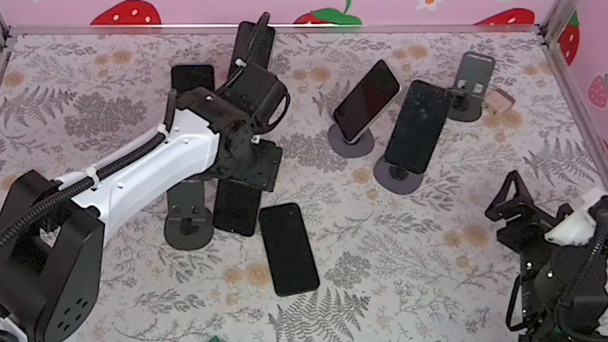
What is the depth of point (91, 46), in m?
1.209
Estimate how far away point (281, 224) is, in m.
0.952
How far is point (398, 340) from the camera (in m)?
0.842
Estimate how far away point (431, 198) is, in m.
0.986
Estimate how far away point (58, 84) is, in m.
1.146
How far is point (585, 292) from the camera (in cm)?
62.1
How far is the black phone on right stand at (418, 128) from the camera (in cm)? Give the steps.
Actual size ≈ 15.2 cm
Endpoints: (403, 172), (432, 83)
Size in pixels = √((432 − 403)² + (172 − 83)²) = 94 px
Focal length ≈ 580 px
Depth = focal length × actual size ÷ size in pixels = 580 × 15.2 ÷ 94 = 93.8 cm
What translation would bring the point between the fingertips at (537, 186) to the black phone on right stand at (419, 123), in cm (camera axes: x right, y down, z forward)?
-13.4, -8.3, 11.1
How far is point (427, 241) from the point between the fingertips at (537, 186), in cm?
19.6
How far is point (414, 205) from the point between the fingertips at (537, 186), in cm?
20.9
